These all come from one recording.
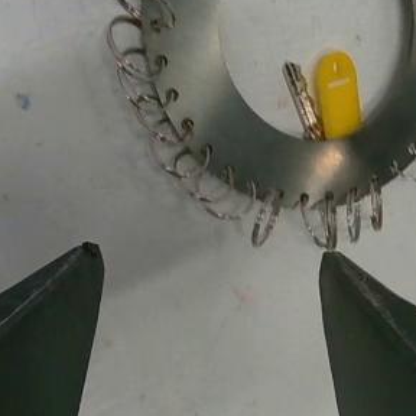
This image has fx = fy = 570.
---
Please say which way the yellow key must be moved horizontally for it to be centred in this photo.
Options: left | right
left
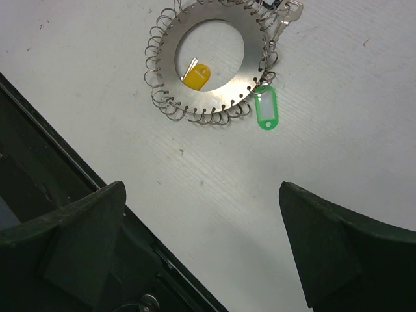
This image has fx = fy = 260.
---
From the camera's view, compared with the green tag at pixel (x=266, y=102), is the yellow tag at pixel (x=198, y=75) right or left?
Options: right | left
left
